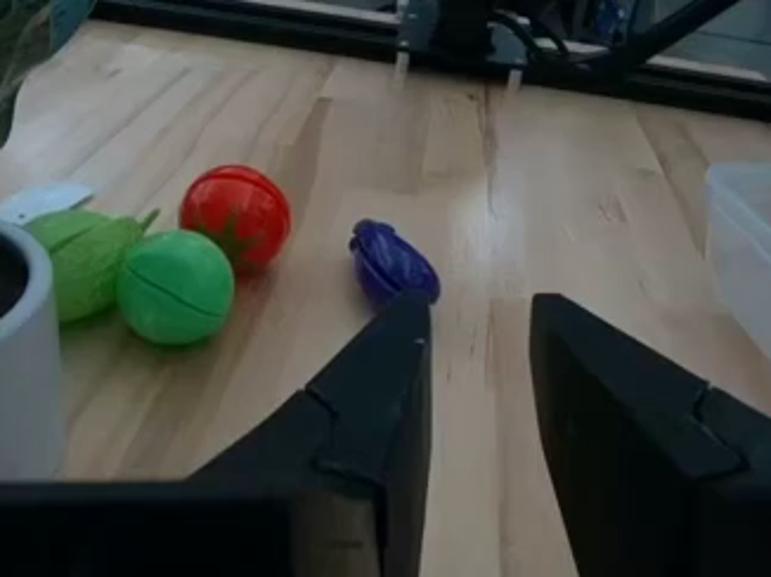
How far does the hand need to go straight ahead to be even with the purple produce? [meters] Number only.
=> 0.241
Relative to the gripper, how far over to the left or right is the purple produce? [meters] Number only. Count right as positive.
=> -0.022
